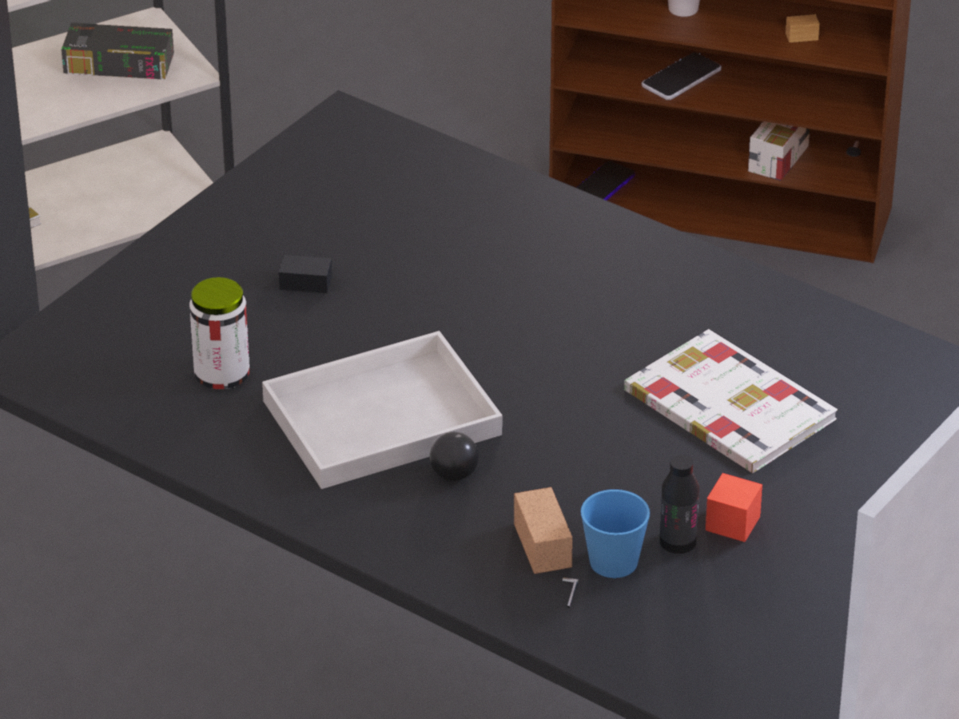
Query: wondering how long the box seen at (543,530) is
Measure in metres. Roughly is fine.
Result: 0.1 m
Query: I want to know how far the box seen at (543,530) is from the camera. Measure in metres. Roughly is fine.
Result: 4.4 m
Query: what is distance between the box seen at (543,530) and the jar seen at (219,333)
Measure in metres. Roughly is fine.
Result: 0.6 m
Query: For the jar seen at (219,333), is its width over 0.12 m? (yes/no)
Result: no
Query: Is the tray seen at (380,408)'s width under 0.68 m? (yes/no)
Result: yes
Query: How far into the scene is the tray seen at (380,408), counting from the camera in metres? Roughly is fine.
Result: 4.7 m
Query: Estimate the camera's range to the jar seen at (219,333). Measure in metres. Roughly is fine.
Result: 4.7 m
